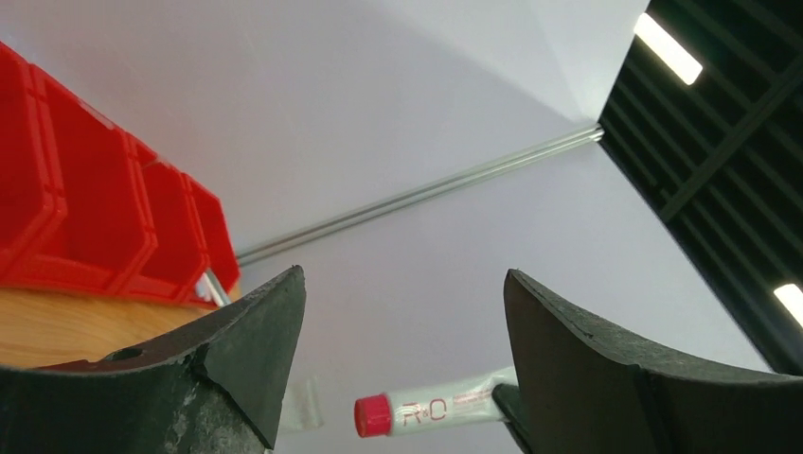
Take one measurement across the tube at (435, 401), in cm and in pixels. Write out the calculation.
True size ~ 3.0 cm
Endpoints: (432, 386), (441, 427)
Size in pixels = sqrt((441 - 432)**2 + (427 - 386)**2) = 42 px
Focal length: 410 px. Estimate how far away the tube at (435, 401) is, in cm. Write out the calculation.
Distance = focal length * true size / size in pixels = 410 * 3.0 / 42 = 29.3 cm
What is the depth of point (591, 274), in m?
0.89
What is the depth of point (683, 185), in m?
2.31
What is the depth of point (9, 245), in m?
0.29
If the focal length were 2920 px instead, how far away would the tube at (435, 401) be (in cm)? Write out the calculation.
Distance = focal length * true size / size in pixels = 2920 * 3.0 / 42 = 208.6 cm
